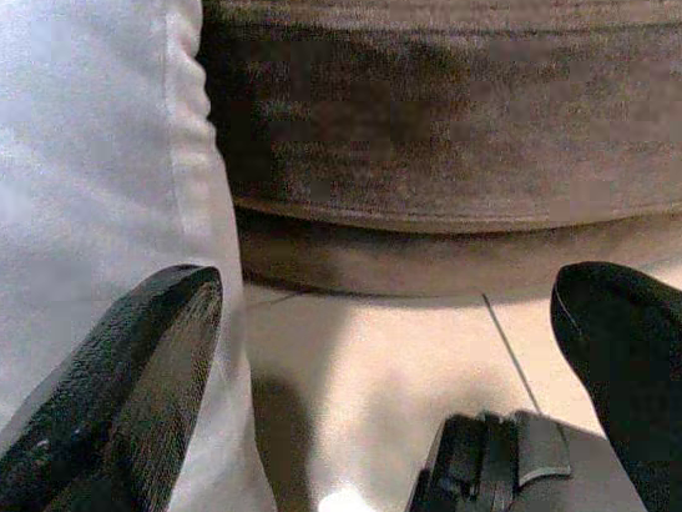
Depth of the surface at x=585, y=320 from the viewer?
Roughly 9.4cm
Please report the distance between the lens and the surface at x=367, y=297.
Roughly 47.0cm
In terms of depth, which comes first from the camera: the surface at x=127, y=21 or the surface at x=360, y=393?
The surface at x=127, y=21
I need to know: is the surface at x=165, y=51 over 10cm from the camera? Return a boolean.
True
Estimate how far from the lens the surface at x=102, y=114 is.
Roughly 14.2cm
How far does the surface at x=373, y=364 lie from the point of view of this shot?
Roughly 44.4cm
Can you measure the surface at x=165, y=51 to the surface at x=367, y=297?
Roughly 34.4cm
